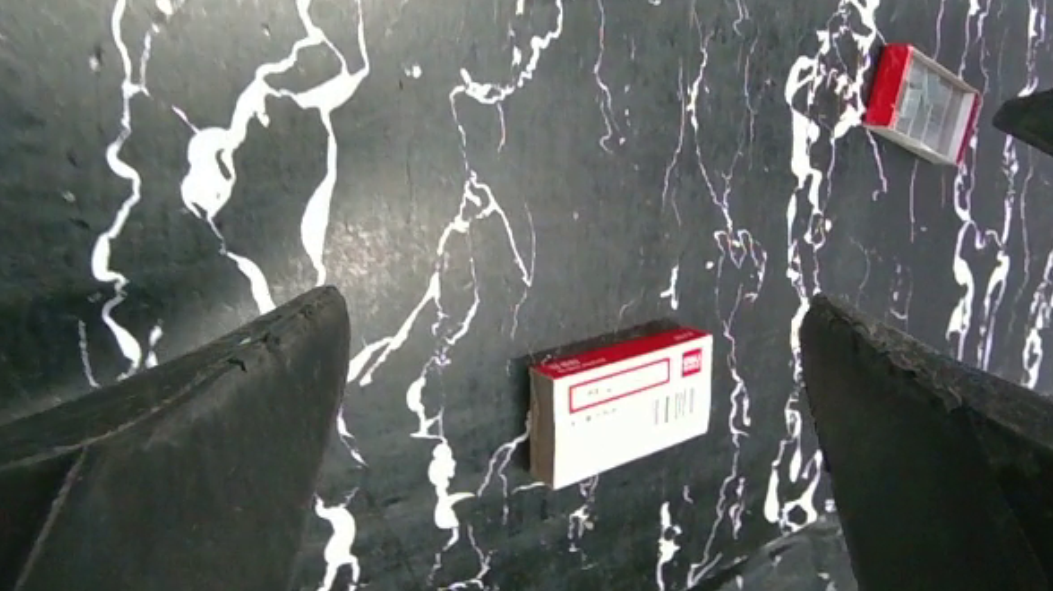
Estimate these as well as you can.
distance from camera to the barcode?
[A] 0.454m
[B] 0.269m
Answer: [B]
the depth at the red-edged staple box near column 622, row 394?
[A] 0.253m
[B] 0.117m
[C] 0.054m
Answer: [A]
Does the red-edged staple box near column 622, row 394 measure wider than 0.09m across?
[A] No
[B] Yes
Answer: [A]
